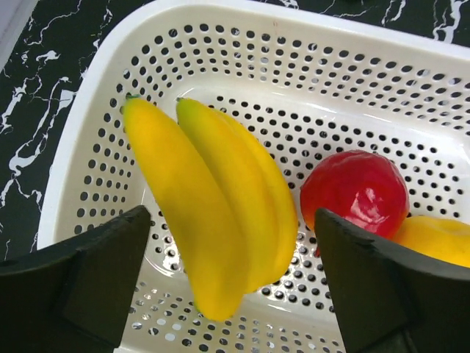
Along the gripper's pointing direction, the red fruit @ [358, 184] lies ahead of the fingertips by 4 centimeters.
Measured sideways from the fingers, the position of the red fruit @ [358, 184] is 8 centimeters to the right.
